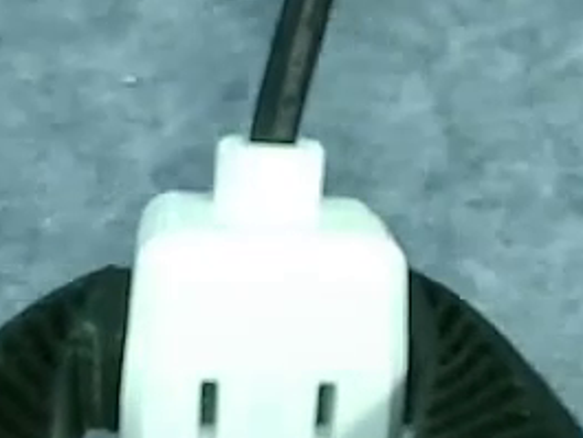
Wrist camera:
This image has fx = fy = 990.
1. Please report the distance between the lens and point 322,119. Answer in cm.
11.5
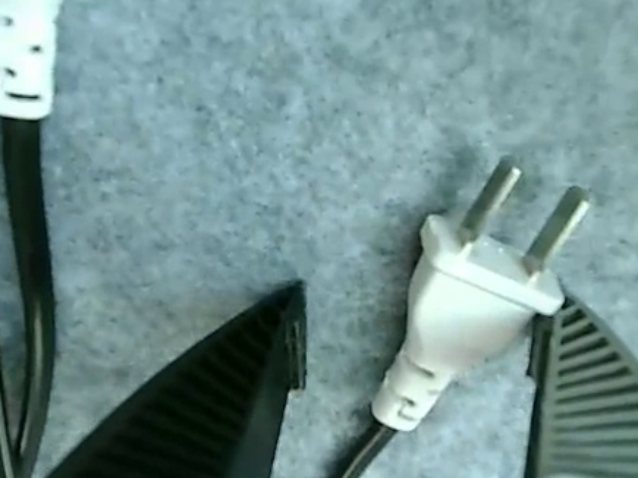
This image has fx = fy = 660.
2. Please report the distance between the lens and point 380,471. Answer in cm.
13.7
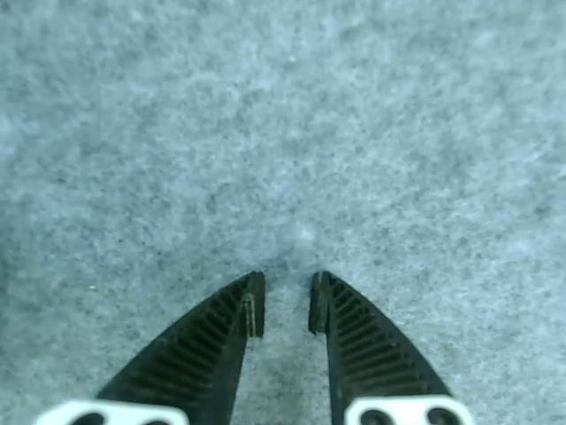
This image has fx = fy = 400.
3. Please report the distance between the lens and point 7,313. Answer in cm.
12.9
